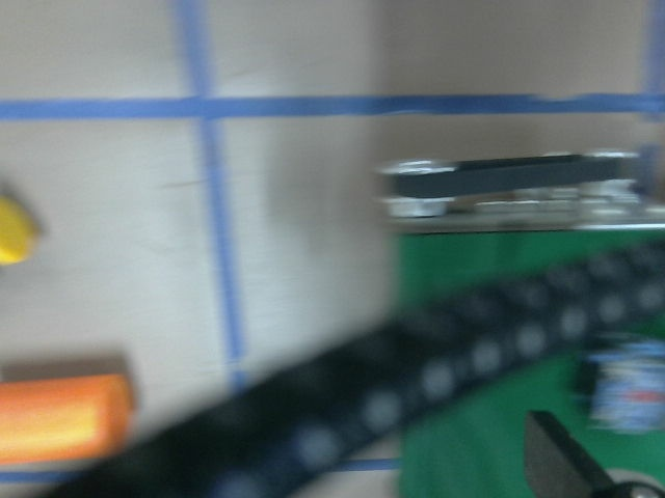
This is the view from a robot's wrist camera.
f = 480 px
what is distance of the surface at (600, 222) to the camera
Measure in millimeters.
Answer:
I'd say 209 millimeters.
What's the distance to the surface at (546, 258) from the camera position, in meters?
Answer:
It's 0.211 meters away.
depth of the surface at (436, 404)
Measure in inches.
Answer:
I'd estimate 5.7 inches.
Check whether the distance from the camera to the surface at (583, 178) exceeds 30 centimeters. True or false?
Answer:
false
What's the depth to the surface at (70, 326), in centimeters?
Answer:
Depth: 28.8 centimeters.
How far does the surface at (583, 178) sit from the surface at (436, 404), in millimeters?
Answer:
roughly 142 millimeters
